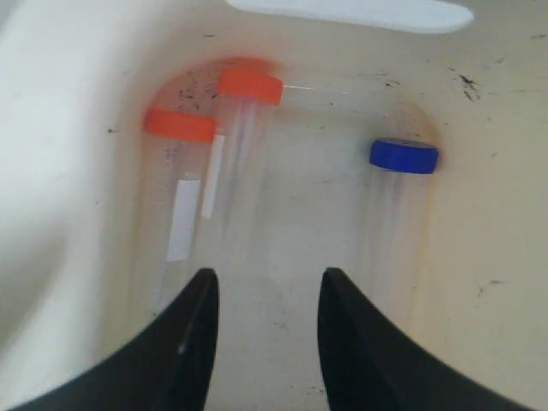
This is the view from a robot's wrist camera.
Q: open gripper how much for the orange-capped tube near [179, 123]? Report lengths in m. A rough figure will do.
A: About 0.03 m
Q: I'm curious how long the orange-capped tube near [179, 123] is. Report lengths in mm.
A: About 122 mm
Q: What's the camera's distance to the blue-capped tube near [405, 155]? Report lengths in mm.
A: About 217 mm
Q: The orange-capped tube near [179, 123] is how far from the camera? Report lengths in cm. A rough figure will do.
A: About 21 cm
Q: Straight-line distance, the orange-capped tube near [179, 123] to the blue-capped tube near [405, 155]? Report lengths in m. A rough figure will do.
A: About 0.12 m
